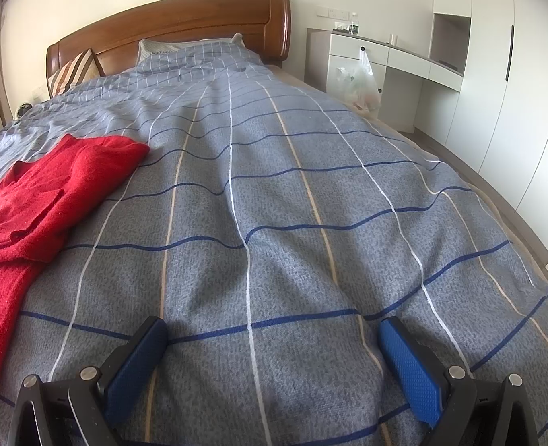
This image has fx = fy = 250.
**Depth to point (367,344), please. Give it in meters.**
0.078 meters.

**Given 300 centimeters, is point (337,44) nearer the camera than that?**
yes

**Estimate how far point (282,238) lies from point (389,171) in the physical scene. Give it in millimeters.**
Looks like 104 millimeters.

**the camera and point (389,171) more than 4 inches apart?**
yes

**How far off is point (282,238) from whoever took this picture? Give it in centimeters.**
Depth: 11.9 centimeters.

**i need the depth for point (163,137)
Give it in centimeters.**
Roughly 21.6 centimeters from the viewpoint.

